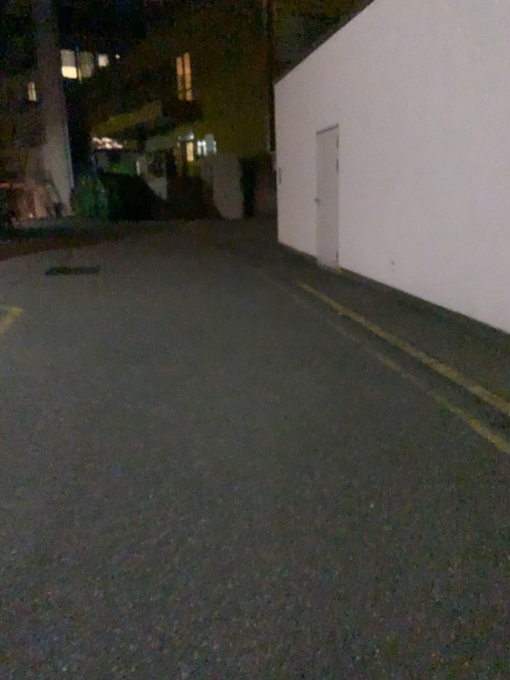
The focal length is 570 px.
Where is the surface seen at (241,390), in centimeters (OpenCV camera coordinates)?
(-8, 40, 393)

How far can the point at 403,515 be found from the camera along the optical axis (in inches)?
96.7

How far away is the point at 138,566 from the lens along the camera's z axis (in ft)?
7.02

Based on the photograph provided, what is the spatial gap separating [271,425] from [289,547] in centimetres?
118

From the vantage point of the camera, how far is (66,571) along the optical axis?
6.95ft

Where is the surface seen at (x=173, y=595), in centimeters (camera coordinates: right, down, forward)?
(-28, 92, 199)

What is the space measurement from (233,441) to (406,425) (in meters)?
1.04

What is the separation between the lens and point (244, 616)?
189 cm

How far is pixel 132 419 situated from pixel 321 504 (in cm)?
143

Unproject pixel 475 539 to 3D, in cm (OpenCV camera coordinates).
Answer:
(90, 84, 230)

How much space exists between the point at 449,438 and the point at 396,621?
1.52m

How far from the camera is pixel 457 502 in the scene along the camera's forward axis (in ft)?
8.40

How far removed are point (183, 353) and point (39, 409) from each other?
1.37 meters

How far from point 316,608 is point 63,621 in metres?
0.84

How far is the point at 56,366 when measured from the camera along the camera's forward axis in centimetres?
449

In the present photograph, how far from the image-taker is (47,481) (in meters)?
2.78

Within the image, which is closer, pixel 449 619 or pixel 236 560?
pixel 449 619

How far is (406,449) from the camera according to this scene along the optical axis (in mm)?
3066

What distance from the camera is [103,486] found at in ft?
8.92
